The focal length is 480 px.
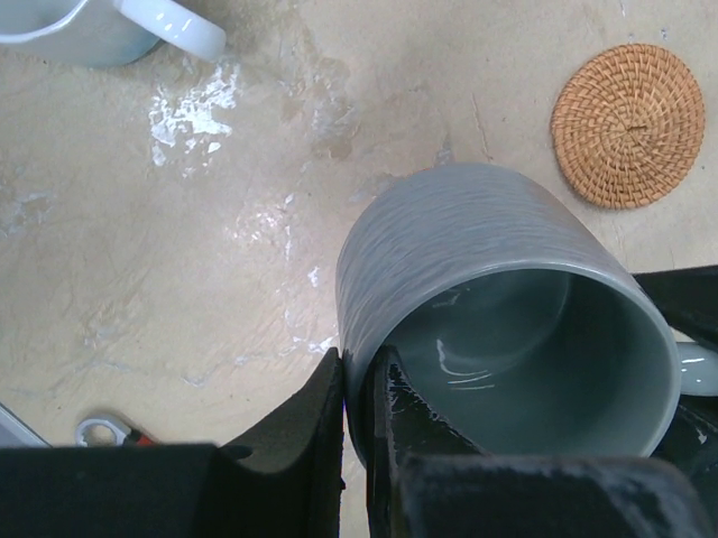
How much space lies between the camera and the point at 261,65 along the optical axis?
0.914 feet

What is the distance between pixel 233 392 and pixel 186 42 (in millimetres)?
219

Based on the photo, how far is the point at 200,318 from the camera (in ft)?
1.04

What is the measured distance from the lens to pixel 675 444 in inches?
13.56

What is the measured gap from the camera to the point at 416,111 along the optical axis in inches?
11.32

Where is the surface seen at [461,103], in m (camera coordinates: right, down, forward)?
(0.062, -0.100, 0.287)

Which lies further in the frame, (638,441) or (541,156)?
(541,156)

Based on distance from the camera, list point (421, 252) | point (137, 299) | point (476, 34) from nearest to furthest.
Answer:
point (421, 252), point (476, 34), point (137, 299)

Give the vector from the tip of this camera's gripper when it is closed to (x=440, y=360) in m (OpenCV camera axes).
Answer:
(0.028, 0.008, 0.031)

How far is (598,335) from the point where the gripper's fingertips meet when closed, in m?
0.08

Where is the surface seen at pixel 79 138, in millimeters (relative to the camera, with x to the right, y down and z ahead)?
(-160, -75, 286)

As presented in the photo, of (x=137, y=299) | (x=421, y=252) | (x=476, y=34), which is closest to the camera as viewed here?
(x=421, y=252)

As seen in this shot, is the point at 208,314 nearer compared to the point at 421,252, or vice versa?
the point at 421,252

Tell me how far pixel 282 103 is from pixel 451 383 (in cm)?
19.2

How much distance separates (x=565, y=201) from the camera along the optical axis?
0.999 feet

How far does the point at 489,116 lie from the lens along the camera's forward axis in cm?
28.9

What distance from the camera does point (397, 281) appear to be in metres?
0.12

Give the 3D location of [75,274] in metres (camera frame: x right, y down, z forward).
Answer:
(-0.174, 0.003, 0.307)

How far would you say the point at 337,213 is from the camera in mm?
302

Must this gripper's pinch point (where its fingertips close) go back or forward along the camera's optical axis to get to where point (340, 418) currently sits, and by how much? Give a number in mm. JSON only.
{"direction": "back", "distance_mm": 59}

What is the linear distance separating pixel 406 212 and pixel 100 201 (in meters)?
0.22

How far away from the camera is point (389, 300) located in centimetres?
11.9

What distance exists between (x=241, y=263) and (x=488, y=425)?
19.2 centimetres

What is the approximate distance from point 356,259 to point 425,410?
70 mm

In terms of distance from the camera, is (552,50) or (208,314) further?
(208,314)

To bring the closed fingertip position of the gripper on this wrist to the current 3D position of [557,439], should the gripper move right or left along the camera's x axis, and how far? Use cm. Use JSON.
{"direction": "right", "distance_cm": 6.4}

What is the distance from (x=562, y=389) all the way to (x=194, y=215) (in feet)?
0.76
